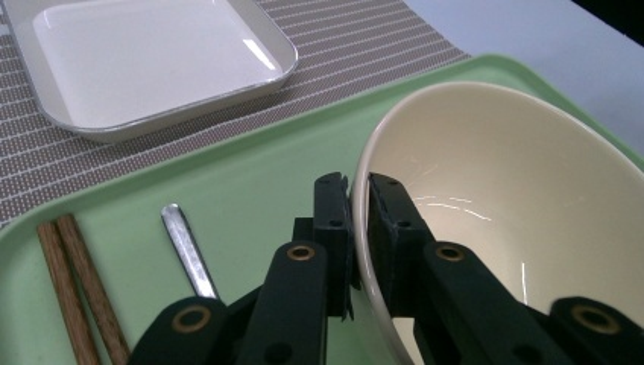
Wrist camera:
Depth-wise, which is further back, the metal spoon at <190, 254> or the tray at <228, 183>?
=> The tray.
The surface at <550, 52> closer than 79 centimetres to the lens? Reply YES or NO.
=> YES.
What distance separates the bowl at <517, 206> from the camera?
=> 17.2 centimetres.
